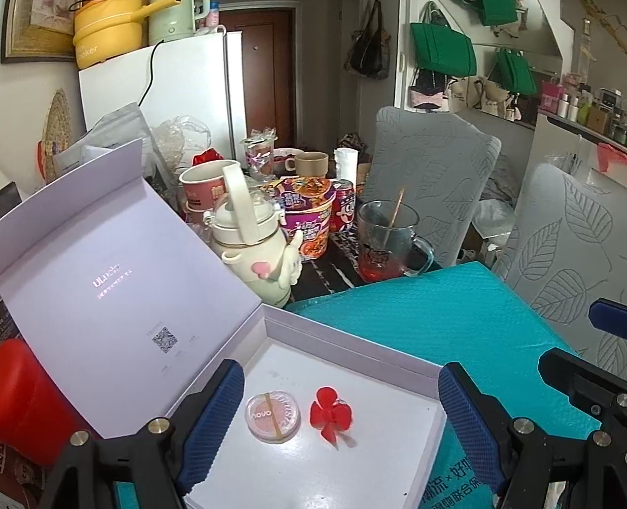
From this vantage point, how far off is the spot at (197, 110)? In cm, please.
78.5
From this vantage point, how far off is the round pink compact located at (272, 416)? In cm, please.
26.0
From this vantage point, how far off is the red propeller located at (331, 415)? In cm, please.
24.7
